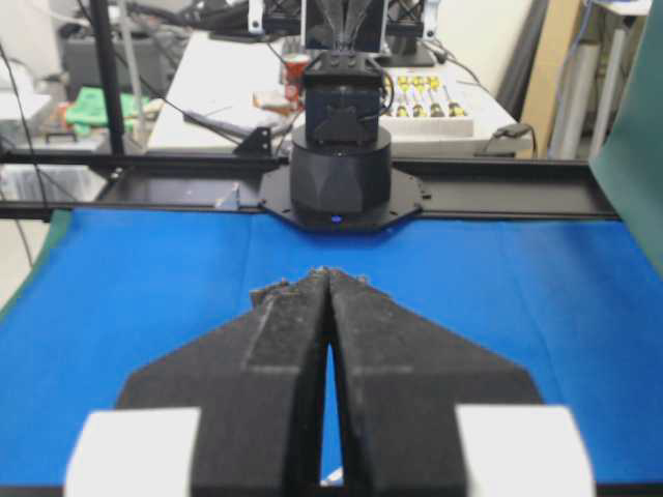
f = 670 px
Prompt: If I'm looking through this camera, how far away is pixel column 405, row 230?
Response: 0.777 m

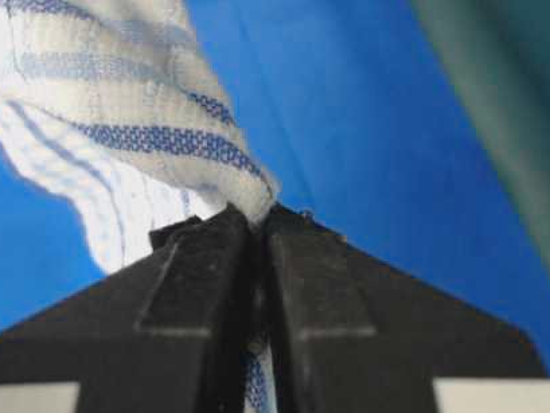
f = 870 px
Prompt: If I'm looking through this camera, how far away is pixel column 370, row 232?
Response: 0.665 m

